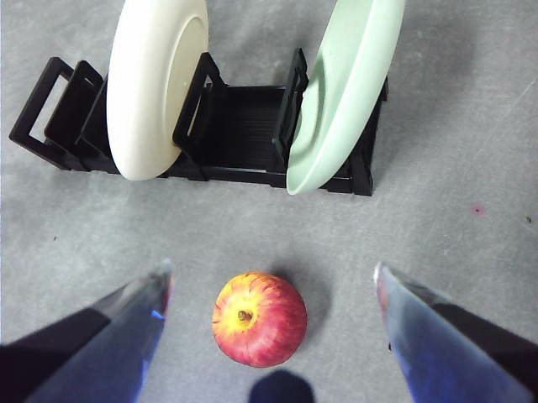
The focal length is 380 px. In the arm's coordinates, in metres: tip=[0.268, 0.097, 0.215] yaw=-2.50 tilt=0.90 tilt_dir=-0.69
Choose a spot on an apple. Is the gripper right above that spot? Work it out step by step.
Apple: at (261, 311)
Going straight down, the gripper lands at: (345, 348)
Error right in the picture ≈ -0.051 m
Error up in the picture ≈ 0.019 m
Picture right, in the arm's axes = (cos(yaw), sin(yaw)) = (cos(-2.50), sin(-2.50)) = (-0.801, -0.598)
Picture up, in the arm's axes = (-sin(yaw), cos(yaw)) = (0.598, -0.801)
Move = error right * picture right + error up * picture up = -0.051 * (-0.801, -0.598) + 0.019 * (0.598, -0.801) = (0.052, 0.015) m
New position = tip + move = (0.268, 0.097) + (0.052, 0.015) = (0.320, 0.112) m
Length of the move = sqrt(0.052^2 + 0.015^2) = 0.054 m
Lined up (within 0.02 m)? 0.054 >= 0.02, so no
